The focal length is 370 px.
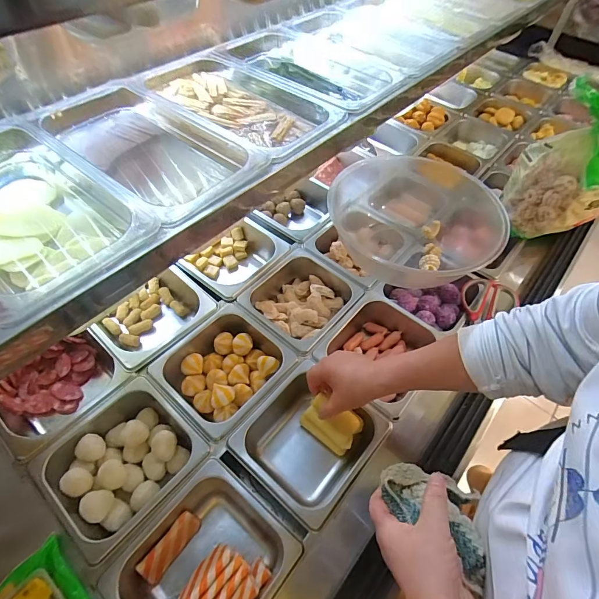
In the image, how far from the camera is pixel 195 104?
595 mm

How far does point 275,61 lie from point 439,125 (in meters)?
0.500

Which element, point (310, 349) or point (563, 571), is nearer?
point (563, 571)

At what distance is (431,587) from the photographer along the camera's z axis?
28.8 centimetres

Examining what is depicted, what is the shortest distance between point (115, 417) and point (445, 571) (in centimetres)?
45.3

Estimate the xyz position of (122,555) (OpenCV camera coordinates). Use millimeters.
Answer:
(-197, 285, 412)

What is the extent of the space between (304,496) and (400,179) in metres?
0.683

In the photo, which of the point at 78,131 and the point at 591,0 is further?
the point at 591,0

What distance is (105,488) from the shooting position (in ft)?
1.535

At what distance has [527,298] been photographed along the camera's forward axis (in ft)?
2.304

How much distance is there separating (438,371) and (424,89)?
506 millimetres

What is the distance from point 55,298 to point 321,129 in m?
0.386

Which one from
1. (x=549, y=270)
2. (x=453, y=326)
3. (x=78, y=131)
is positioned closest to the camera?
(x=78, y=131)

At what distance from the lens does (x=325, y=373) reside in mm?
476

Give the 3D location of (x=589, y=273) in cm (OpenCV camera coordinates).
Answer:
(145.5, -13.3, 185.4)

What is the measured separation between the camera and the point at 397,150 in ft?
3.348

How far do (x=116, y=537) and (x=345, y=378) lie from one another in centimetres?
31.8

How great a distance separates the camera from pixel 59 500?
0.446m

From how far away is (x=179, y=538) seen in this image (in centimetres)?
46.0

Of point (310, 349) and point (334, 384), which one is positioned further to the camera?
point (310, 349)

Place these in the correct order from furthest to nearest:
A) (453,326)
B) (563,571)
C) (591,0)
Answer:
1. (591,0)
2. (453,326)
3. (563,571)

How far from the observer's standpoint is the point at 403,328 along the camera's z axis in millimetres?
637

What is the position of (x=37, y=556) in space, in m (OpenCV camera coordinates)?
(-0.282, 0.277, 0.398)
